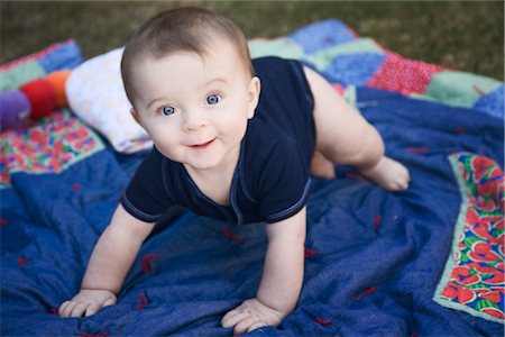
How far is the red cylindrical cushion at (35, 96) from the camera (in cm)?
246.7
